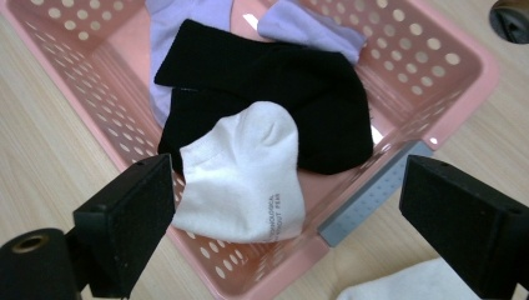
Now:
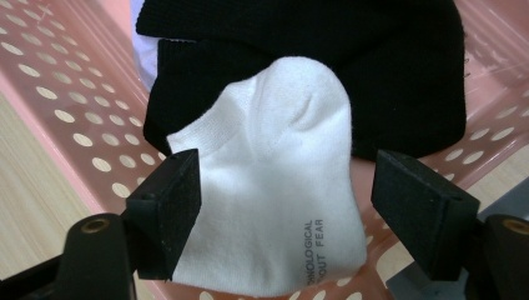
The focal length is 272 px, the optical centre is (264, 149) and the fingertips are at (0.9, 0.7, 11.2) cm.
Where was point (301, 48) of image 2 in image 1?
[269, 97]
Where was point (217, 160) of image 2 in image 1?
[214, 163]
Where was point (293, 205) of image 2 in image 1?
[262, 188]
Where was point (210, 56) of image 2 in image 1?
[208, 100]
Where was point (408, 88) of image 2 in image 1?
[336, 124]
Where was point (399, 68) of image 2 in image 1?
[331, 112]
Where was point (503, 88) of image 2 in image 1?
[393, 127]
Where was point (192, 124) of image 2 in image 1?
[197, 141]
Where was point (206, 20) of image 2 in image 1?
[206, 77]
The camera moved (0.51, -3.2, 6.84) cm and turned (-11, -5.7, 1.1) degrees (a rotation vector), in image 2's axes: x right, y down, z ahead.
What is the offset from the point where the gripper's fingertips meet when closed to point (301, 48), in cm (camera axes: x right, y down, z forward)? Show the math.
Match in image 1: (269, 97)
Lens distortion: small
Without the rotation = (269, 97) rotated by (11, 5.7, -1.1) degrees = (296, 39)
Shift in y = 39 − 48 = -9 px, too small to triangulate
Depth by eye ≈ 14.3 cm
Right of the camera = (x − centre x) × depth ÷ focal length = (301 − 264) × 14.3 ÷ 272 = 1.9 cm
Down from the camera = (y − centre y) × depth ÷ focal length = (48 − 149) × 14.3 ÷ 272 = -5.3 cm
From the fingertips = (right, down, depth) − fingertips = (1.9, -5.3, 14.3) − (0.9, 0.7, 11.2) = (1.0, -6.0, 3.1) cm
Would the fingertips close on that exact spot? no
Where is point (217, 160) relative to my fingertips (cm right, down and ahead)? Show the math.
Match in image 1: (214, 163)
Lens distortion: small
Without the rotation = (214, 163) rotated by (11, 5.7, -1.1) degrees = (241, 111)
Shift in y = 111 − 160 = -49 px
Pixels from centre = 111 − 149 = -38 px
Depth = (focal length × move down − pixels from centre × move ahead) ÷ shift = (272 × (-3.2) − (-38) × 6.84) ÷ (-49) = (-870.4 − (-259.92)) ÷ (-49) = -610.48 ÷ (-49) = 12.5 cm
Right of the camera = (x − centre x) × depth ÷ focal length = (217 − 264) × 12.5 ÷ 272 = -2.2 cm
Down from the camera = (y − centre y) × depth ÷ focal length = (160 − 149) × 12.5 ÷ 272 = 0.5 cm
From the fingertips = (right, down, depth) − fingertips = (-2.2, 0.5, 12.5) − (0.9, 0.7, 11.2) = (-3.1, -0.2, 1.3) cm
Would the fingertips close on that exact spot? maybe
